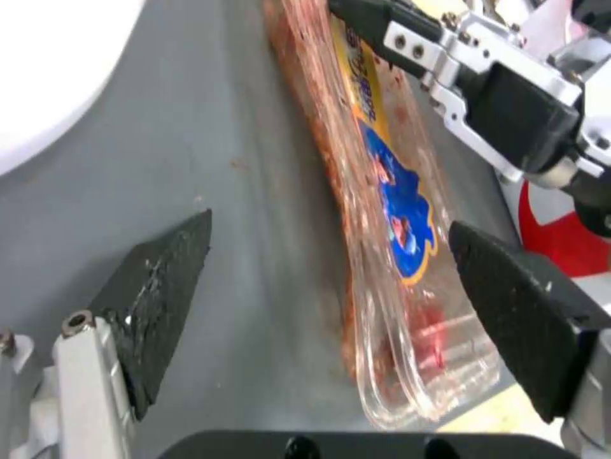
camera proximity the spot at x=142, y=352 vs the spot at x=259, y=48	The spot at x=142, y=352
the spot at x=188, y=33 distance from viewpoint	153 mm
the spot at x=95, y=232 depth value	104 mm
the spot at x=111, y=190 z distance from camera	113 mm
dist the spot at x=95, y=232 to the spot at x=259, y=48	120 mm
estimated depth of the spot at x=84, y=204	106 mm
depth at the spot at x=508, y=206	348 mm
